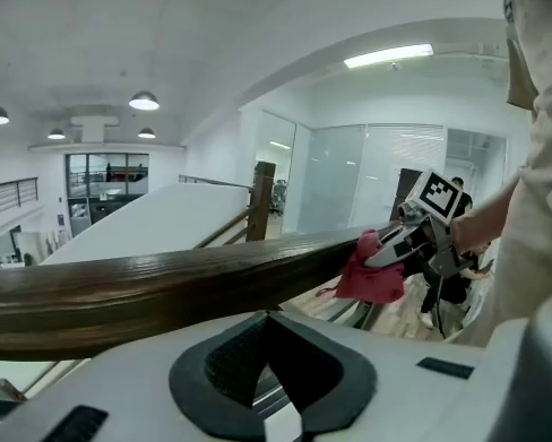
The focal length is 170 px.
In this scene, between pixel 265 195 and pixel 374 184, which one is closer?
pixel 265 195

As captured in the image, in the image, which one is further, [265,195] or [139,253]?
[265,195]

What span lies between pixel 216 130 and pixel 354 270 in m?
4.114

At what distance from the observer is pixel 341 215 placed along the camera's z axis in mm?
3312

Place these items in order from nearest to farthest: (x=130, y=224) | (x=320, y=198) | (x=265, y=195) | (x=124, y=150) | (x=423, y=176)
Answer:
(x=423, y=176), (x=130, y=224), (x=265, y=195), (x=320, y=198), (x=124, y=150)

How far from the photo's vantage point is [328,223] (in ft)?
11.575

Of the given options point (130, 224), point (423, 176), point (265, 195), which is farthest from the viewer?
point (265, 195)

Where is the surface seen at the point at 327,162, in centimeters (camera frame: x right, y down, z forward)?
(108.6, -124.3, 346.2)

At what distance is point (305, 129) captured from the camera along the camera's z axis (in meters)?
3.575

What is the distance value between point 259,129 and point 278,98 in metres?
0.764

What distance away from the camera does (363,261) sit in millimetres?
253

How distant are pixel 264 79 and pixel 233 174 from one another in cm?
167.5

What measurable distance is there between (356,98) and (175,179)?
277.94 inches

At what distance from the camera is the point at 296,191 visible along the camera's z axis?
388.6 centimetres

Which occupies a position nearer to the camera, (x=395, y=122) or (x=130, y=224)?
(x=130, y=224)

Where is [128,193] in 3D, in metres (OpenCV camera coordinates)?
(-6.186, -1.211, 5.783)

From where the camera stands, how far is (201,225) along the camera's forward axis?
5.417 ft

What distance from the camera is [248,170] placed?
2951 mm

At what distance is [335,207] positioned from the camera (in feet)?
11.145

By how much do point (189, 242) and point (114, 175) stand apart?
705.1 centimetres

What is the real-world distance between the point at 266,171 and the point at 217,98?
1907mm

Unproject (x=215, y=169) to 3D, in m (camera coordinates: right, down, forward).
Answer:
(-1.341, -1.174, 3.616)

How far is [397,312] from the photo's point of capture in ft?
5.754
